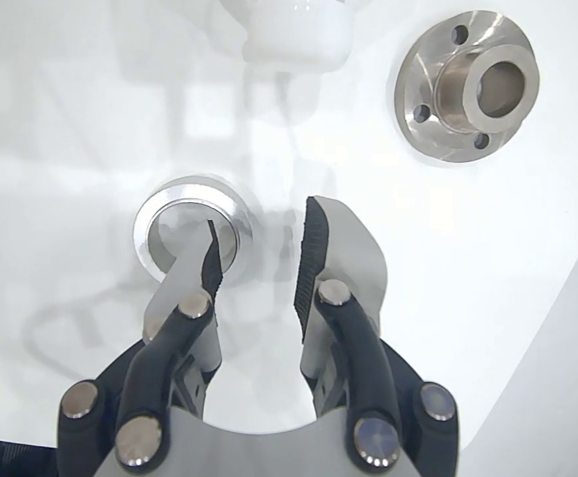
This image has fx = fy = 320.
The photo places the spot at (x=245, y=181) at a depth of 14.1 cm.
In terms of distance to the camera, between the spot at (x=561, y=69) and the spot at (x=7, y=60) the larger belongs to the spot at (x=561, y=69).
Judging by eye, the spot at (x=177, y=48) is 11.6 cm from the camera.
